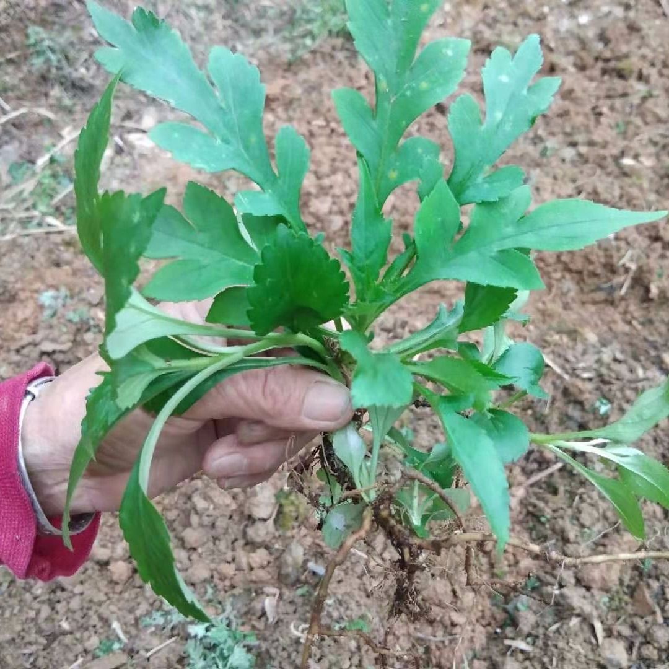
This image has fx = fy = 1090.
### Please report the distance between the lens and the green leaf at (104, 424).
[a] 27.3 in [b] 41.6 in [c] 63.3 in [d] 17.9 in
d

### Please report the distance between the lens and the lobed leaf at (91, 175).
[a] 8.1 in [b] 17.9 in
b

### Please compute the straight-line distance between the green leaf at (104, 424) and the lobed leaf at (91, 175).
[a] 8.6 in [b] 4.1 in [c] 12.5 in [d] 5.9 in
b

